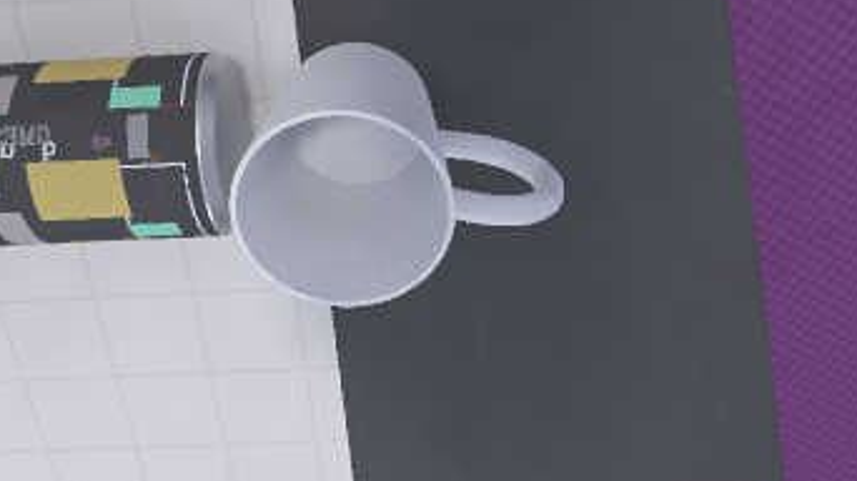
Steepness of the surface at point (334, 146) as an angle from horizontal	0 deg
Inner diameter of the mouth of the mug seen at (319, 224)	6.7 cm
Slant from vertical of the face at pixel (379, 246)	5 deg
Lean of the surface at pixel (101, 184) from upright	85 deg
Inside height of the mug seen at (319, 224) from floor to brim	7.3 cm
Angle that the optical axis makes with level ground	59 deg
